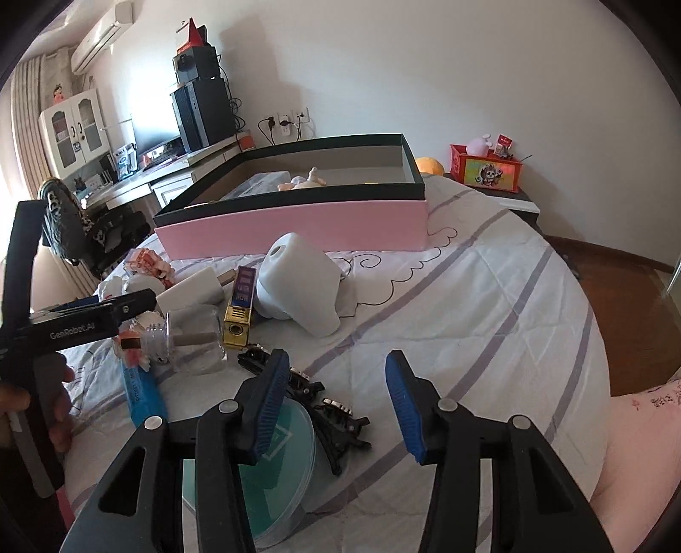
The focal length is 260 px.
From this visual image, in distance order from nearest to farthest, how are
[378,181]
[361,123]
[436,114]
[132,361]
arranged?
[132,361], [378,181], [436,114], [361,123]

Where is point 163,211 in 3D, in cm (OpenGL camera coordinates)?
(-19.8, 9.2, -24.5)

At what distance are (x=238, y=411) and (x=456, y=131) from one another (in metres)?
1.421

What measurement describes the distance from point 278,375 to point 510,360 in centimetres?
12.4

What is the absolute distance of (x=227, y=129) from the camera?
3.639 feet

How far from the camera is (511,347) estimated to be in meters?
0.127

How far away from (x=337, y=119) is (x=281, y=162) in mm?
993

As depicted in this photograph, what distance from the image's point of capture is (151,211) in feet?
5.902

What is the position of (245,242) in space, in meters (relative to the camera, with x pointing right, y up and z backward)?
(-0.085, 0.046, -0.234)

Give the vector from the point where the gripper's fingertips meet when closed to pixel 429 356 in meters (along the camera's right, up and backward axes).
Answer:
(0.051, 0.000, -0.006)

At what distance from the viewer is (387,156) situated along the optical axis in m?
0.364

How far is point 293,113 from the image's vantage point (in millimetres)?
1141

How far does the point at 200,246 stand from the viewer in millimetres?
246

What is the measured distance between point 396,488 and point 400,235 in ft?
0.579

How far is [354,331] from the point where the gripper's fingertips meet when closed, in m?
0.033

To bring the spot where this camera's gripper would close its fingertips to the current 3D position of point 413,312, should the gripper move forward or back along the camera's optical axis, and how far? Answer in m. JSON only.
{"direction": "forward", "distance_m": 0.032}

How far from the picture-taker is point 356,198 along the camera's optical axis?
191 millimetres

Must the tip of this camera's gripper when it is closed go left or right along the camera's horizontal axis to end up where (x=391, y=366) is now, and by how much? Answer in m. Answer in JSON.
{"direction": "right", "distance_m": 0.022}

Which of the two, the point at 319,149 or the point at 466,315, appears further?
the point at 319,149

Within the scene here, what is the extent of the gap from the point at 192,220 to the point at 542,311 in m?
0.307

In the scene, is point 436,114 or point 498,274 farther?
point 436,114

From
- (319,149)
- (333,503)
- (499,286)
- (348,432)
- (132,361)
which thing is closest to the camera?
(333,503)

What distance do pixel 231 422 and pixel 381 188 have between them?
17.6cm

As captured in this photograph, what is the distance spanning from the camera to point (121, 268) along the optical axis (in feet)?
0.904

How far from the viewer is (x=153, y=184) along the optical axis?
0.977 metres

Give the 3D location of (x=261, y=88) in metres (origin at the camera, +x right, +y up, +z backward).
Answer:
(-0.396, 1.083, -1.051)

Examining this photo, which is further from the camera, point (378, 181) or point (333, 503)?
point (378, 181)
